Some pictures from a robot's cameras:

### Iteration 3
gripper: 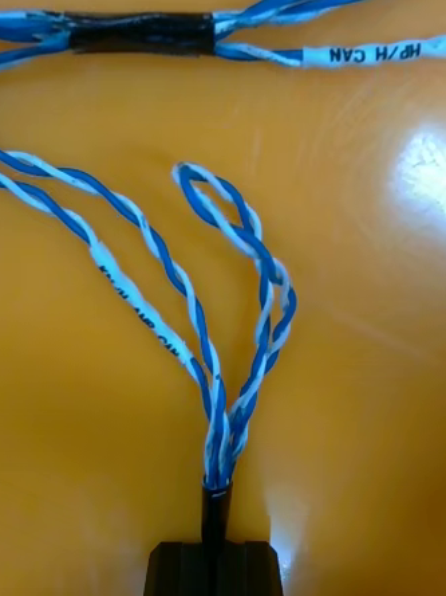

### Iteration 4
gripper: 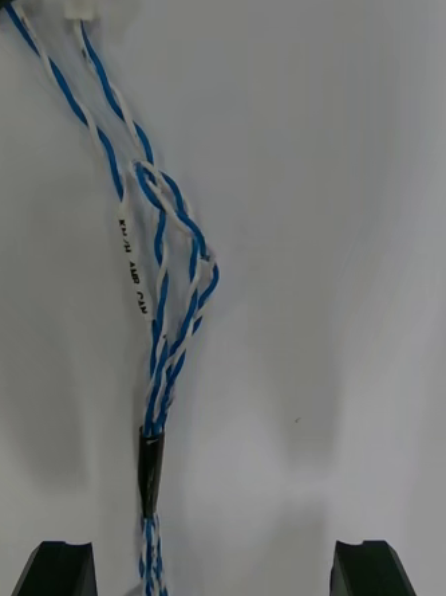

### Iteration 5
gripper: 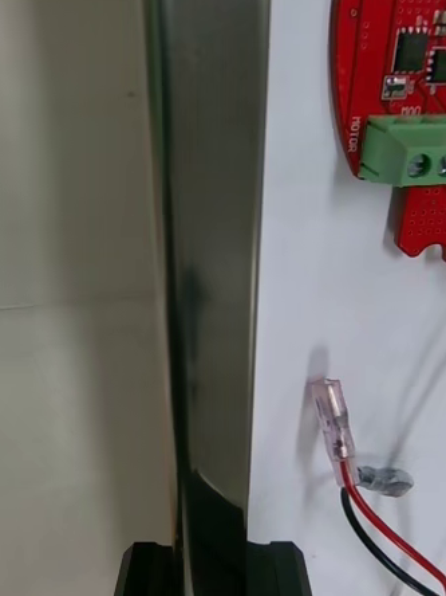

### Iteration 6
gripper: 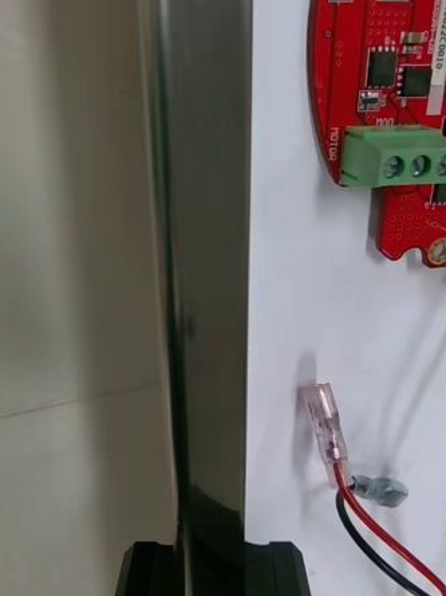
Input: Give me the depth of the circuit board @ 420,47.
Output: Around 12.2 cm
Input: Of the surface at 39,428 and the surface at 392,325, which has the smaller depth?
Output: The surface at 39,428
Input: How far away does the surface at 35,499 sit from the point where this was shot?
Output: Around 12.9 cm
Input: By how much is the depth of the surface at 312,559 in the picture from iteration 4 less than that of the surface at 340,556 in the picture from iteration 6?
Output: 5.6 cm
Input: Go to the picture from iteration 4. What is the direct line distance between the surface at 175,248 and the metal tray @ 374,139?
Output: Around 4.2 cm
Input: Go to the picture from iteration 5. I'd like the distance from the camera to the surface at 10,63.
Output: Around 9.8 cm
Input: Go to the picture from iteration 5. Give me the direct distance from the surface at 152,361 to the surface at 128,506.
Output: Around 5.5 cm
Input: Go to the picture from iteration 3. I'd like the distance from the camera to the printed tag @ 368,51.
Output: Around 7.1 cm
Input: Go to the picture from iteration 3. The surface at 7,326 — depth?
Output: Around 8.1 cm
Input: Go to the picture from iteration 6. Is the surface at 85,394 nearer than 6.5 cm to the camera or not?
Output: No
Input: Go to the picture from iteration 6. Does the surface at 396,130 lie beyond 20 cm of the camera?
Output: No
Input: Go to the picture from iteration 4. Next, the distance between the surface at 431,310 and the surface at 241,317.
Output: Around 3.9 cm
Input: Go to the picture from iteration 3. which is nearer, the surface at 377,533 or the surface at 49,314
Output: The surface at 49,314
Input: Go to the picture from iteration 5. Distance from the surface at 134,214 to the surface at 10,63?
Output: Around 3.9 cm
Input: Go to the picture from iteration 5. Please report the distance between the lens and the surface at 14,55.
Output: Around 9.8 cm
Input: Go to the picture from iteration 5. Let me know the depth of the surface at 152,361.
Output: Around 14.2 cm
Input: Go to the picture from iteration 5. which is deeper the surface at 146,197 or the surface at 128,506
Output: The surface at 128,506
